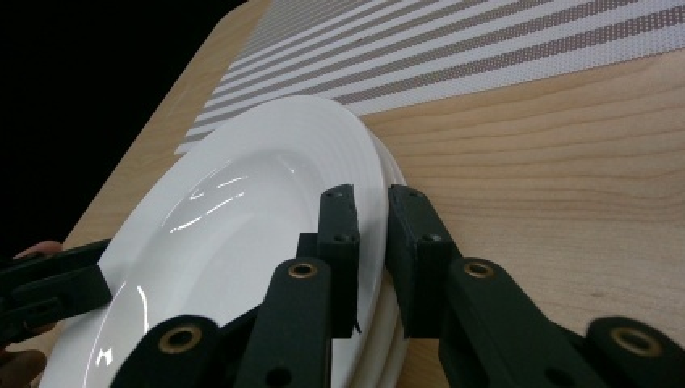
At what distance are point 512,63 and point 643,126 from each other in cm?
7.3

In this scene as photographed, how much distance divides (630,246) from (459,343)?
0.09 m

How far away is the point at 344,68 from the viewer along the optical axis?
28.4cm

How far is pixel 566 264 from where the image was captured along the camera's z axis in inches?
4.86

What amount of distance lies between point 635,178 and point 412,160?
0.311 ft

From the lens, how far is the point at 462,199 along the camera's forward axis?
0.16 metres

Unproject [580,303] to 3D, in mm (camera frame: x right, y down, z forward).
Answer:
(79, 36, 115)

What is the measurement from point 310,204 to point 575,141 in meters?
0.12

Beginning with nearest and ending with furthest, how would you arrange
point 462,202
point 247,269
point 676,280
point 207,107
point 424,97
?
point 676,280 < point 462,202 < point 247,269 < point 424,97 < point 207,107

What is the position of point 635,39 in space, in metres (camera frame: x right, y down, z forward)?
(0.129, -0.068, 0.153)

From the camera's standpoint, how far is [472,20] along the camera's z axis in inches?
8.85

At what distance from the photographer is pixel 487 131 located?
0.567 ft

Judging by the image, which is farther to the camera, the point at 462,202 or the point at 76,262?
the point at 76,262

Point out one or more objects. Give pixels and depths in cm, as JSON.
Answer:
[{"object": "top plate", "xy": [243, 243], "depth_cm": 20.1}]

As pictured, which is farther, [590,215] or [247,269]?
[247,269]

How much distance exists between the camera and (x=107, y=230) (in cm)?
40.5

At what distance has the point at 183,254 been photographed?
218mm

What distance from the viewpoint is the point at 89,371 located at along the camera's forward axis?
185 mm
